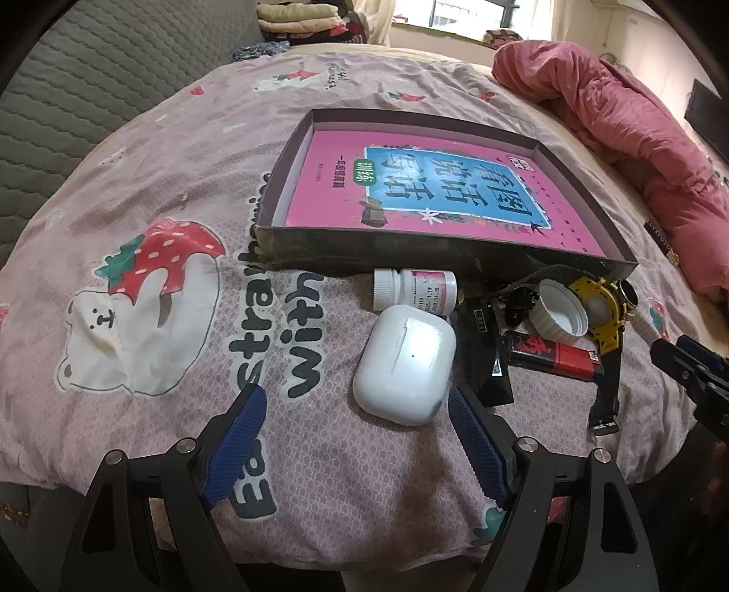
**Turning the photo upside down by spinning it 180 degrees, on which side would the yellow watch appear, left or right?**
left

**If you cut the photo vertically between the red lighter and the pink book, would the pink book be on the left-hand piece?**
yes

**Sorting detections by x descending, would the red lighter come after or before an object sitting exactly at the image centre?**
before

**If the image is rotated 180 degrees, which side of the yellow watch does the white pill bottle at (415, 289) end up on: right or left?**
right

